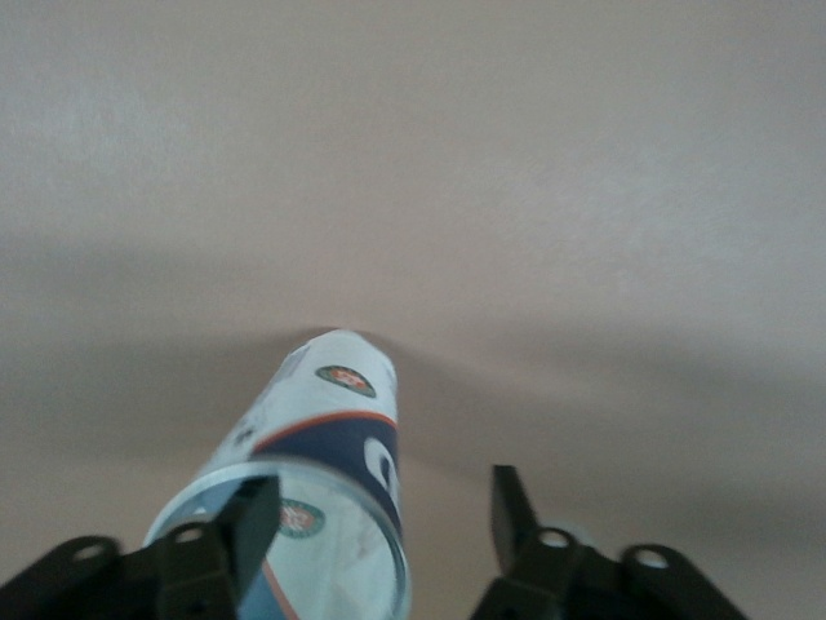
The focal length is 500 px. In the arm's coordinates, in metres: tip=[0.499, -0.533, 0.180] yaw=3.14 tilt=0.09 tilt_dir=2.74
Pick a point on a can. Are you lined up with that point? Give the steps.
Can: pixel (323, 479)
Going straight down, the gripper lands at: (385, 504)
Error right in the picture ≈ -0.018 m
Error up in the picture ≈ 0.018 m
Picture right, in the arm's axes = (cos(yaw), sin(yaw)) = (cos(3.14), sin(3.14)) = (-1.000, 0.002)
Picture up, in the arm's axes = (-sin(yaw), cos(yaw)) = (-0.002, -1.000)
Move = error right × picture right + error up × picture up = -0.018 × (-1.000, 0.002) + 0.018 × (-0.002, -1.000) = (0.018, -0.018) m
New position = tip + move = (0.499, -0.533) + (0.018, -0.018) = (0.517, -0.551) m
Length of the move = √(0.018² + (-0.018)²) = 0.025 m
Lined up (within 0.02 m)? 0.025 ≥ 0.02, so no
